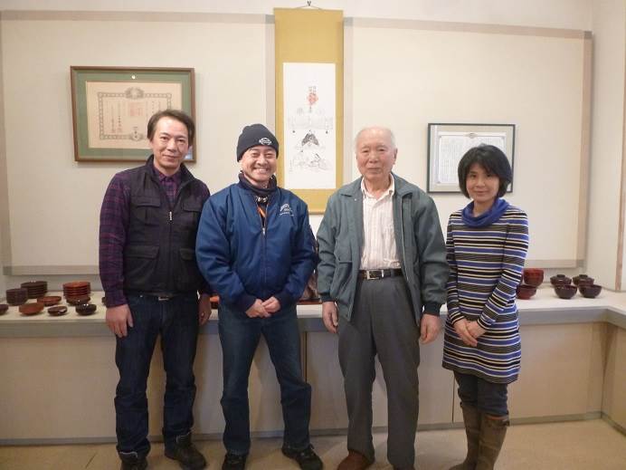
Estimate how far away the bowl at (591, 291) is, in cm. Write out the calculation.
Endpoints: (578, 289), (602, 289)
Real size: about 14.9 cm
Size in pixels = 602 - 578 = 24 px
Focal length: about 450 px
Distance from the camera = focal length * real size / size in pixels = 450 * 14.9 / 24 = 279.4 cm
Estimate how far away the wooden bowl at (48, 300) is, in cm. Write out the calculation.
Endpoints: (37, 302), (61, 297)
Real size: about 14.0 cm
Size in pixels = sqrt((61 - 37)^2 + (302 - 297)^2) = 25 px
Distance from the camera = focal length * real size / size in pixels = 450 * 14.0 / 25 = 252.0 cm
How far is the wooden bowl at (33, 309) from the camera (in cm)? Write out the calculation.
Endpoints: (18, 309), (43, 308)
Real size: about 13.4 cm
Size in pixels = sqrt((43 - 18)^2 + (309 - 308)^2) = 25 px
Distance from the camera = focal length * real size / size in pixels = 450 * 13.4 / 25 = 241.2 cm
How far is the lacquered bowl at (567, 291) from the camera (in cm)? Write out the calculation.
Endpoints: (554, 290), (577, 289)
Real size: about 14.3 cm
Size in pixels = sqrt((577 - 554)^2 + (290 - 289)^2) = 23 px
Distance from the camera = focal length * real size / size in pixels = 450 * 14.3 / 23 = 279.8 cm
